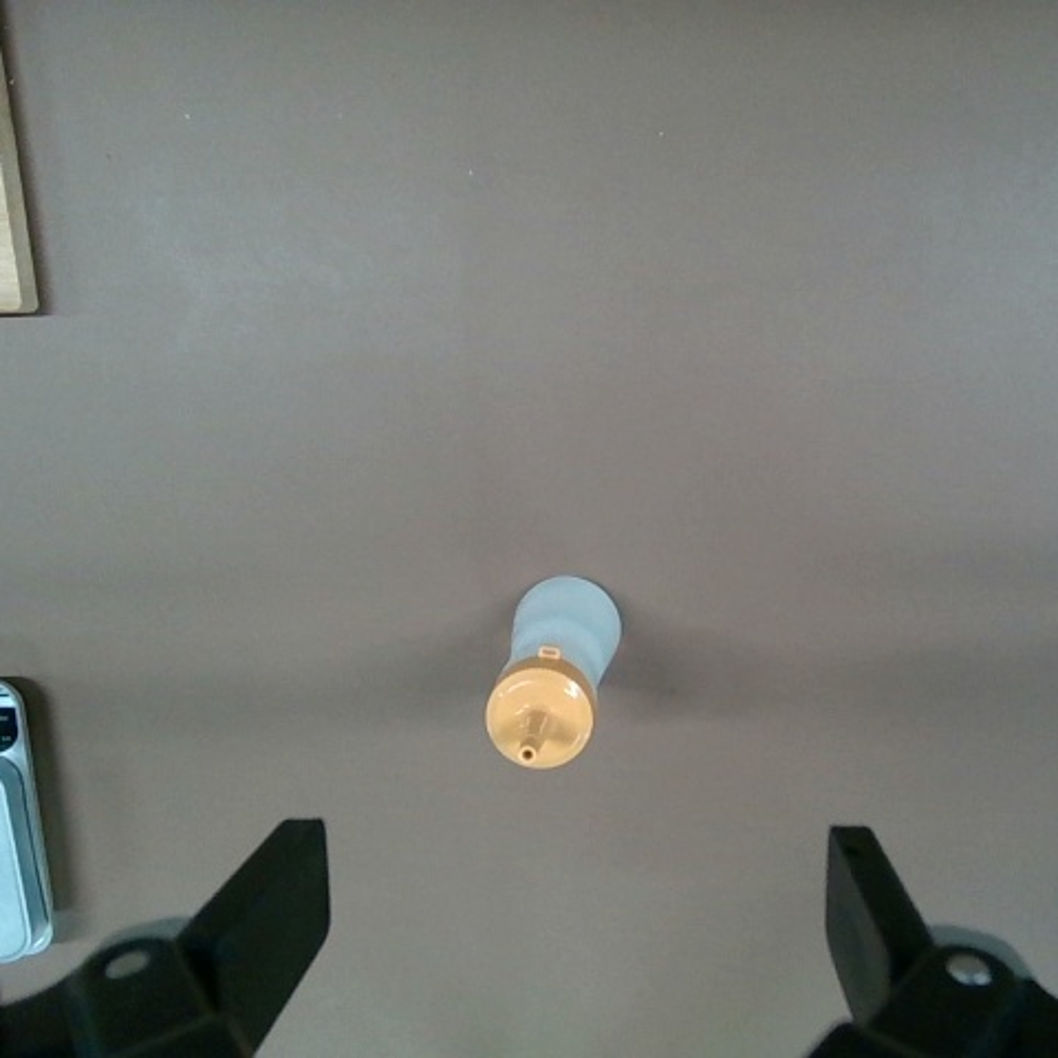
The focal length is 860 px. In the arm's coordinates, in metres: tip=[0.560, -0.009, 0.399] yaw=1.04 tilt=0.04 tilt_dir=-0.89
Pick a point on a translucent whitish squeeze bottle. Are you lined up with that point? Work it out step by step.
Translucent whitish squeeze bottle: pixel (569, 618)
Spot straight below the gripper: (626, 528)
Gap right in the picture: about -0.032 m
Gap up in the picture: about -0.042 m
Picture right, in the arm's axes = (cos(yaw), sin(yaw)) = (cos(1.04), sin(1.04)) = (0.506, 0.862)
Picture up, in the arm's axes = (-sin(yaw), cos(yaw)) = (-0.862, 0.506)
Move = gap right * picture right + gap up * picture up = -0.032 * (0.506, 0.862) + (-0.042) * (-0.862, 0.506) = (0.020, -0.049) m
Goal = tip + move = (0.560, -0.009) + (0.020, -0.049) = (0.580, -0.058) m
Distance to move = sqrt(0.020^2 + (-0.049)^2) = 0.053 m
Lined up (within 0.02 m)? 0.053 >= 0.02, so no
